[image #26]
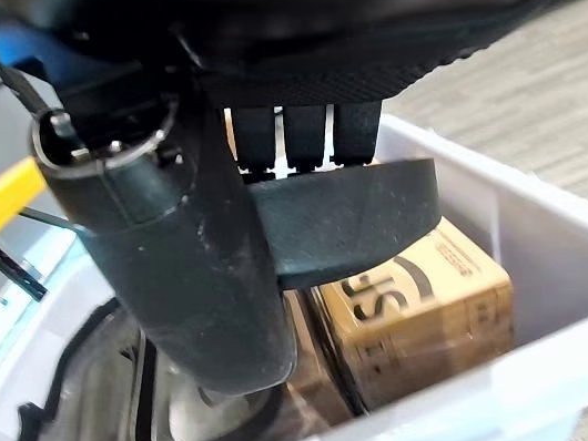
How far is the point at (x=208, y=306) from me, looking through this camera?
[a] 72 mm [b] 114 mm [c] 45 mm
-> [a]
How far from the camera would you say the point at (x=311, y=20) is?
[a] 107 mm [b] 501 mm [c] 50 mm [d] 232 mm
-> [c]
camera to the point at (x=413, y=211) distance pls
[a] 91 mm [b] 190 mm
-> [a]
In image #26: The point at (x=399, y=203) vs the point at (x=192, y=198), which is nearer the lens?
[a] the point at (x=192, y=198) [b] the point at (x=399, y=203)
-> [a]
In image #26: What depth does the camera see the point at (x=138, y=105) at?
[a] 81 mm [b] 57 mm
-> [b]
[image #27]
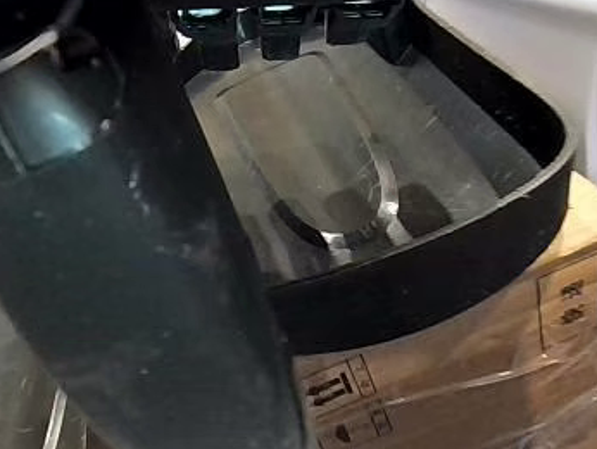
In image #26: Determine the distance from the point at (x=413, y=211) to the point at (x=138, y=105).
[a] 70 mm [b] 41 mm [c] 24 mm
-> [a]
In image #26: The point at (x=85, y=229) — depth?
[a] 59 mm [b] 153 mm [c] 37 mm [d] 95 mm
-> [a]
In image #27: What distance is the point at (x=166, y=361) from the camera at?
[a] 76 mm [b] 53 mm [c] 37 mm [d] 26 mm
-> [a]
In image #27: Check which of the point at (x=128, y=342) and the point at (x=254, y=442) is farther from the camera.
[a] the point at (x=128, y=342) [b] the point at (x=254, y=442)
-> [b]
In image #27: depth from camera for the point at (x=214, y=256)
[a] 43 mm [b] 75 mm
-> [b]
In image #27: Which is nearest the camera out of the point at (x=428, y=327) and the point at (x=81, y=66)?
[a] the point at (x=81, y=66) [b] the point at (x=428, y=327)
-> [a]
